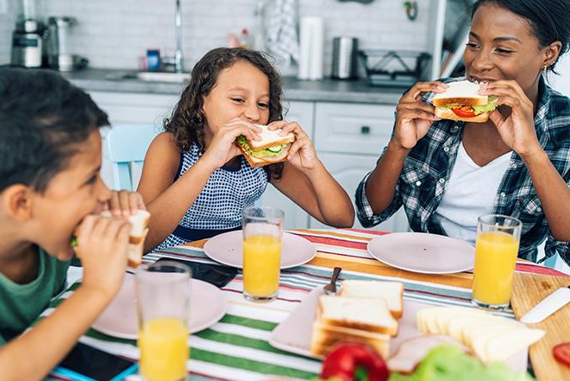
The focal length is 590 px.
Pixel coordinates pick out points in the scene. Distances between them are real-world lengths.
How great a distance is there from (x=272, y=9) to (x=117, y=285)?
2836mm

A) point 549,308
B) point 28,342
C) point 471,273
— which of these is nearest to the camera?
point 28,342

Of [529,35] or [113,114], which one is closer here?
[529,35]

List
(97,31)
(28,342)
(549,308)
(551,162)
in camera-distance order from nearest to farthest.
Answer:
1. (28,342)
2. (549,308)
3. (551,162)
4. (97,31)

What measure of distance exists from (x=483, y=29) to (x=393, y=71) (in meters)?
1.77

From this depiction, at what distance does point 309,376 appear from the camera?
852 millimetres

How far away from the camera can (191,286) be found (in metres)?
1.12

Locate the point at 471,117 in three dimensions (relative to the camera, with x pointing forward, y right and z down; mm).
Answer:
(1652, 522, -206)

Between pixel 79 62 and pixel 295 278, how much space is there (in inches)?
111

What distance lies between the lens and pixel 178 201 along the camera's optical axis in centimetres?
146

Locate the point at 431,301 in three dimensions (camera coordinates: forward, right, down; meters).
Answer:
(1.14, 0.28, 0.21)

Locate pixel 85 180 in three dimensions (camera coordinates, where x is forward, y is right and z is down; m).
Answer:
(0.93, -0.32, -0.02)

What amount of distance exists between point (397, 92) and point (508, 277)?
1.88m

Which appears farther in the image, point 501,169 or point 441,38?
point 441,38

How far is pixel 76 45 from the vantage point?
11.9 feet

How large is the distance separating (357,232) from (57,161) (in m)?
0.86

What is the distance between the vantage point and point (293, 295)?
1.13 meters

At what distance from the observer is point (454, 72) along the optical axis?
121 inches

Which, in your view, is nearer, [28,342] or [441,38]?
[28,342]

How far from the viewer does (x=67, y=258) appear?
0.98 m

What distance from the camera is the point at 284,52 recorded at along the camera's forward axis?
11.1 ft

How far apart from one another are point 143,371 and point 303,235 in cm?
74

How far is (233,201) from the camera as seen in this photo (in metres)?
1.79
